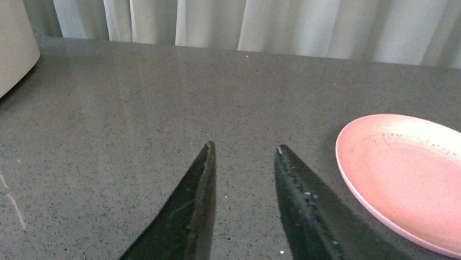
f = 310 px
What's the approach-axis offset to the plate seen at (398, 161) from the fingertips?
23.9 cm
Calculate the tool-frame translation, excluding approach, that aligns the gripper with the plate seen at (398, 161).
Right: 24.7 cm; down: 22.9 cm
